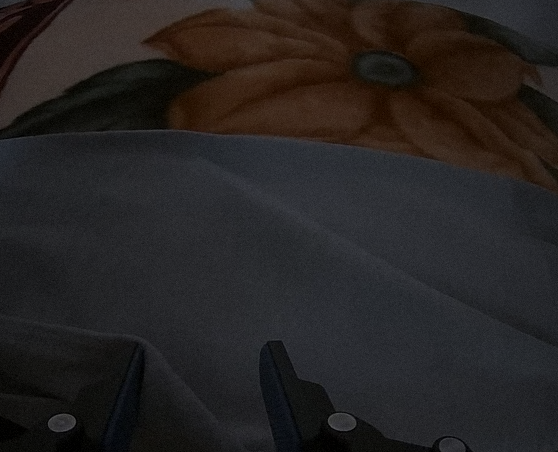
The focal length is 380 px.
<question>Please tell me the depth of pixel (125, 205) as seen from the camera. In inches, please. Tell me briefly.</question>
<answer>It's about 7.8 inches away.</answer>
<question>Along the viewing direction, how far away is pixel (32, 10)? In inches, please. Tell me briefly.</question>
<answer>16.8 inches.</answer>
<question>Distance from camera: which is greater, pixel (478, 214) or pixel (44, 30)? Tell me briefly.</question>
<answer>Pixel (44, 30) is further.</answer>
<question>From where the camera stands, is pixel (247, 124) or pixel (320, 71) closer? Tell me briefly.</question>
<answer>The closer one is pixel (247, 124).</answer>
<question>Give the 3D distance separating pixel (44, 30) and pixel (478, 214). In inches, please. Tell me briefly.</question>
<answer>Approximately 20.9 inches.</answer>
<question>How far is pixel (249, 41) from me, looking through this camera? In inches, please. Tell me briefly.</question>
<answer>It's about 15.0 inches away.</answer>
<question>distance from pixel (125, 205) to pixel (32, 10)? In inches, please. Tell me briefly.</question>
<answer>Around 19.5 inches, point to point.</answer>
